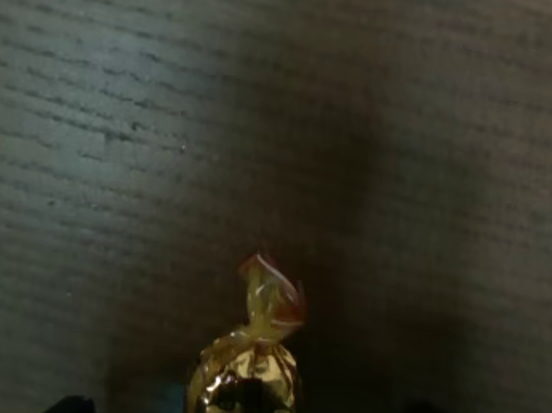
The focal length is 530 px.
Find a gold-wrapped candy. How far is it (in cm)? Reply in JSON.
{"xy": [244, 400], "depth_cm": 8.5}
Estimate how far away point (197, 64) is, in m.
0.096
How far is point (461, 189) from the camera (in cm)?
10.0
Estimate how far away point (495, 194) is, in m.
0.100
